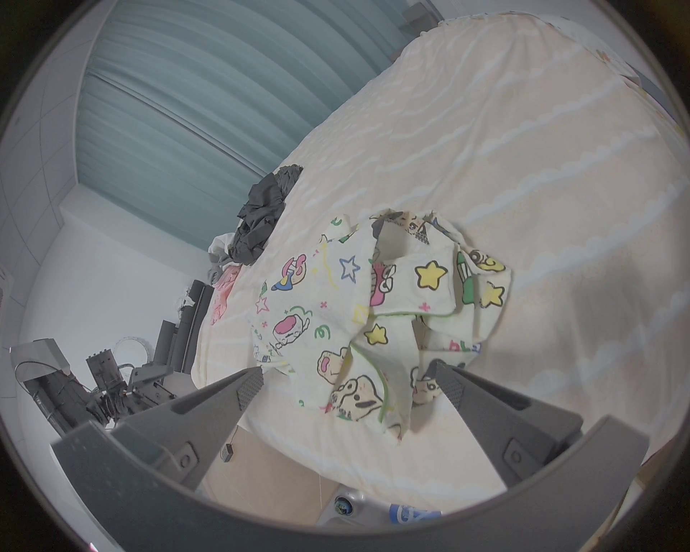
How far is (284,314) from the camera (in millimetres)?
206

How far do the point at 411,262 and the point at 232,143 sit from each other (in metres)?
1.827

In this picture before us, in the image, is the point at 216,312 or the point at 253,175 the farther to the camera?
the point at 253,175

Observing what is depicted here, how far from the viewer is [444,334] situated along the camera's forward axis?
119mm

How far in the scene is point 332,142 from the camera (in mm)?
562

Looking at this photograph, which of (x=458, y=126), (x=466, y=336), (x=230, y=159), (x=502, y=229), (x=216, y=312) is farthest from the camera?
(x=230, y=159)

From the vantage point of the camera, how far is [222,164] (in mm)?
1340

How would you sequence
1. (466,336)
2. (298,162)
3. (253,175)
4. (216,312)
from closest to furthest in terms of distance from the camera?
1. (466,336)
2. (216,312)
3. (298,162)
4. (253,175)

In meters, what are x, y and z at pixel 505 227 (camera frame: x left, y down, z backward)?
(-0.139, -0.042, -0.127)

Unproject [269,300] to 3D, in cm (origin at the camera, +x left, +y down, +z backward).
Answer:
(9.1, 3.0, -21.6)

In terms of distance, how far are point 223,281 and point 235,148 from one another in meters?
1.325

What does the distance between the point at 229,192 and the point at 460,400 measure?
2.151 metres

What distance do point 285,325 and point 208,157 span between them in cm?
191.9

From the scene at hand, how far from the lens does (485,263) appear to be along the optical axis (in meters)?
0.116

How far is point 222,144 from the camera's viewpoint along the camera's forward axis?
1.192 meters

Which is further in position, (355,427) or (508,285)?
(355,427)

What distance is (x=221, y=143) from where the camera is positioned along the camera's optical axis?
3.869ft

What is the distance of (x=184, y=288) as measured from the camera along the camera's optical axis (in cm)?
203.0

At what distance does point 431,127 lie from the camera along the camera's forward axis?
236 millimetres

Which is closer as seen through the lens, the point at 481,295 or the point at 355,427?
the point at 481,295

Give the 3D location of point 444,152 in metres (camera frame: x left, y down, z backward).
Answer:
(-0.133, -0.165, -0.203)

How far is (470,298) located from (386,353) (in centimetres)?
7.1

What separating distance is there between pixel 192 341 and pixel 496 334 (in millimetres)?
2732
